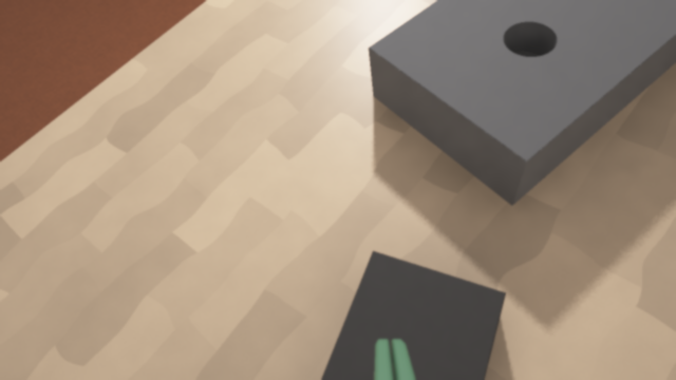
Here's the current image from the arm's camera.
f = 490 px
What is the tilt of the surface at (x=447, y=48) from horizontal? 0°.
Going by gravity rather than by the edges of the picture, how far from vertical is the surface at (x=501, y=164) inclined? 0°.
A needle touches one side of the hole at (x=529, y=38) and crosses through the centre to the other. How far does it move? 32mm.
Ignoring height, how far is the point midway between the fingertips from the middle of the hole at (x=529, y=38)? 236mm.
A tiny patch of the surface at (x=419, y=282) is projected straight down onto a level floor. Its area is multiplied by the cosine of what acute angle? 0°.
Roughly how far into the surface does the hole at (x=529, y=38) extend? 25mm.
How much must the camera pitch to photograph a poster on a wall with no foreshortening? 57°.
